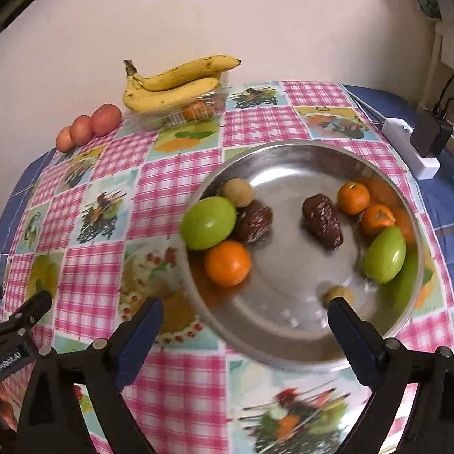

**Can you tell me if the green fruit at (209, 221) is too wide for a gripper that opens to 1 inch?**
yes

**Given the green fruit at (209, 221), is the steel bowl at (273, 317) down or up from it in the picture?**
down

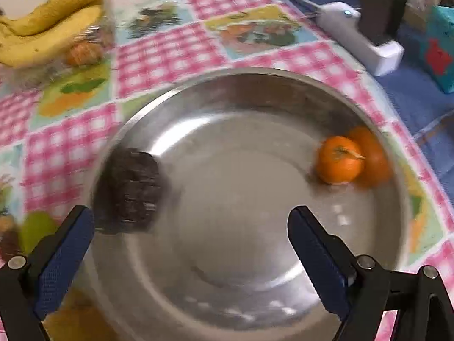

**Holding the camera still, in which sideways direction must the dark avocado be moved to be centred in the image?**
right

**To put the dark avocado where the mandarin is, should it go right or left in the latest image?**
right

